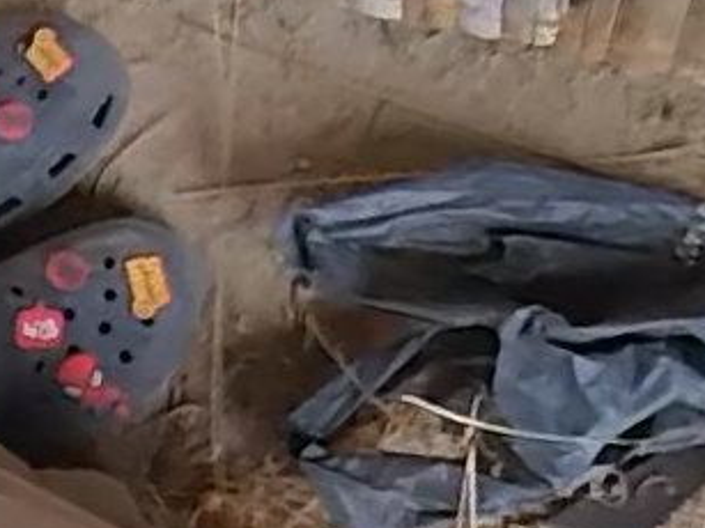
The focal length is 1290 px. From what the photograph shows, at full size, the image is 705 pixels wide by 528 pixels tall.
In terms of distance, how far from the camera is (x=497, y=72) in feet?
2.406

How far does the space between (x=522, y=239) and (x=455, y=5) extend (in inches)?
5.35

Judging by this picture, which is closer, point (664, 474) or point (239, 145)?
point (664, 474)

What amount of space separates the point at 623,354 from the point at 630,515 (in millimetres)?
96

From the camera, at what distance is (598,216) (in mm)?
662

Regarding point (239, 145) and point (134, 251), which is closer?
point (134, 251)

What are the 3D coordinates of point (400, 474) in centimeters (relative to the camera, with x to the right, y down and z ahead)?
(2.2, 9.8, 60.2)

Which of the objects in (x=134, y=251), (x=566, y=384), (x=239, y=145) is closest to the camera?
(x=566, y=384)

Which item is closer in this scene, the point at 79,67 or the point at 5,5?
the point at 79,67

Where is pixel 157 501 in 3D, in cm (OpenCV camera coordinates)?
(-10.1, 12.3, 66.6)

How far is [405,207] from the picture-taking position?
0.638 meters

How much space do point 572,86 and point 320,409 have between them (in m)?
0.240

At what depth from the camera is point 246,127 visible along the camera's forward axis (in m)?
0.732

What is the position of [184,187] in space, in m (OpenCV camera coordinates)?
(-0.094, -0.043, 0.718)

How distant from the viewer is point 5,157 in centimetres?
67.5

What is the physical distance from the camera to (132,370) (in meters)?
0.660

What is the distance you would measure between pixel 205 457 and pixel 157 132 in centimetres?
18.8

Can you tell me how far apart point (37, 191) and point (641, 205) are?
1.049ft

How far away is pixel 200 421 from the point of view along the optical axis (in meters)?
0.690

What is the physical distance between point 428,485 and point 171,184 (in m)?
0.233

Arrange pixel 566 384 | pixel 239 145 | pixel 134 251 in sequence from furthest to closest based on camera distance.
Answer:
1. pixel 239 145
2. pixel 134 251
3. pixel 566 384

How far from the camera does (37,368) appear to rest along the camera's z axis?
64.2 centimetres

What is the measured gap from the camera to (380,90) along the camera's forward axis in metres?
0.746
